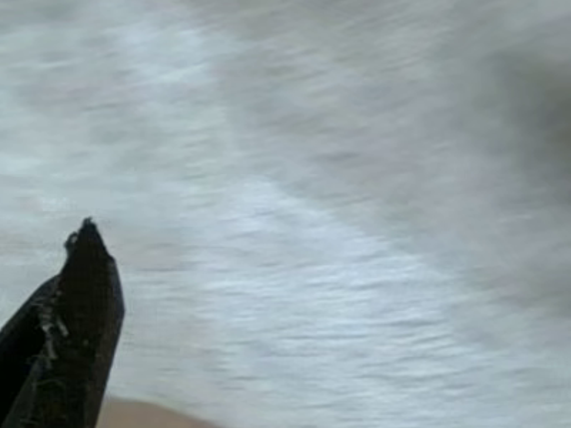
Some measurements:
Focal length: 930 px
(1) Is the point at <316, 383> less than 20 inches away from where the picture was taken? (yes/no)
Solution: Yes.
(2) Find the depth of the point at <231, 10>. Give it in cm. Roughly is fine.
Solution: 19 centimeters.
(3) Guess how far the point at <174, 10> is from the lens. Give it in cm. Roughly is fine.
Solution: 20 centimeters.
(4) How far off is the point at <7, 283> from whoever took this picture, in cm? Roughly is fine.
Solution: 32 centimeters.
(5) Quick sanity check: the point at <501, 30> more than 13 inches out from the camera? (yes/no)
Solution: No.
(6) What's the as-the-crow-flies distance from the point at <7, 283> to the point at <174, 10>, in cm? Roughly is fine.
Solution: 16 centimeters.
